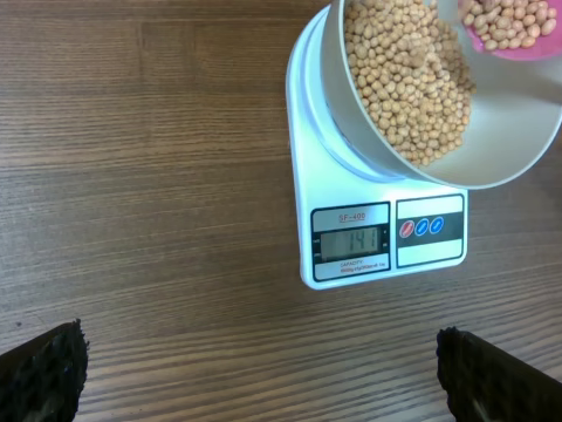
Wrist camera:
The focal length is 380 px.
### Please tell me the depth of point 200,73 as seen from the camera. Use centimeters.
approx. 27.3 centimeters

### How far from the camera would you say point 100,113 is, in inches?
approx. 9.9 inches

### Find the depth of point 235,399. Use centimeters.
approx. 27.7 centimeters

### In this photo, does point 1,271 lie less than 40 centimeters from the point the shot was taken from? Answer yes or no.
yes

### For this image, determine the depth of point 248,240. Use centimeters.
approx. 28.2 centimeters

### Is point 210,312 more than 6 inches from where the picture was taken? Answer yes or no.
yes

